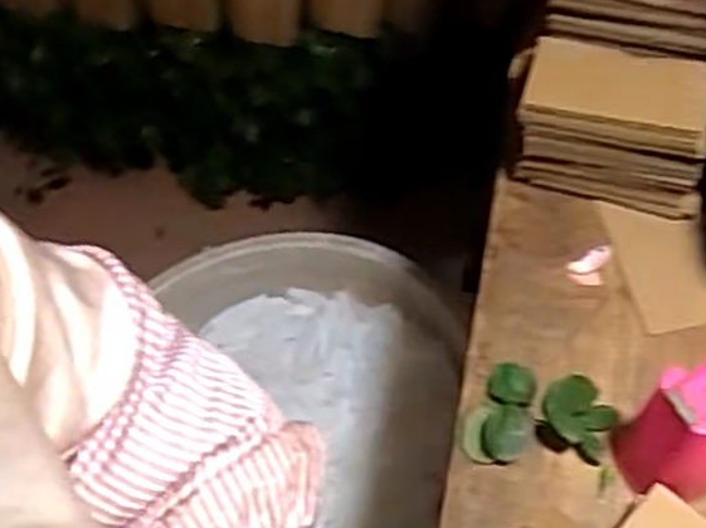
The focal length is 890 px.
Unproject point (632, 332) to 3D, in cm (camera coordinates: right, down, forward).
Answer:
(21.4, 5.3, 65.8)

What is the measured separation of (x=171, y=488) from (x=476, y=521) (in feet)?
0.85

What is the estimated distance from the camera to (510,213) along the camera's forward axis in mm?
737

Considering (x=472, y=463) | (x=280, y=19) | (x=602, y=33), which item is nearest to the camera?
(x=472, y=463)

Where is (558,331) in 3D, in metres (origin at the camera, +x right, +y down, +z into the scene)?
(0.158, 0.052, 0.667)

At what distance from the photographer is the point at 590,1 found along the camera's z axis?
26.80 inches

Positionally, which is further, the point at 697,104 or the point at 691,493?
the point at 697,104

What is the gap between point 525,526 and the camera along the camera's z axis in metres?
0.57

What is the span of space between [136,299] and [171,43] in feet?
4.51

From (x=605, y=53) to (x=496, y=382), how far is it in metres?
0.29

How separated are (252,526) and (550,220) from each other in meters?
0.41

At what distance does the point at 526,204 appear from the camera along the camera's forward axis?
735 mm

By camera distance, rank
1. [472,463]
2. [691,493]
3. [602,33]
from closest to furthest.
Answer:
[691,493] → [472,463] → [602,33]

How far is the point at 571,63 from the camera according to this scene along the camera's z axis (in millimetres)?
729

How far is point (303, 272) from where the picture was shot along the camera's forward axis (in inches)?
51.59

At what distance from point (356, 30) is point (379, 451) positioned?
832 mm

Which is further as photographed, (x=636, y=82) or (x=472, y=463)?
(x=636, y=82)

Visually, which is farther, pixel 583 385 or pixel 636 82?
pixel 636 82

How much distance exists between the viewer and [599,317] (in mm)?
662

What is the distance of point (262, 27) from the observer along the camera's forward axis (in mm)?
1641

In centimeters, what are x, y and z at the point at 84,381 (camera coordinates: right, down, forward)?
(-10.8, 4.9, 38.3)

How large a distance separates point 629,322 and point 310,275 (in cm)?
70.2

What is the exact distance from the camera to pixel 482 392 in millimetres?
633
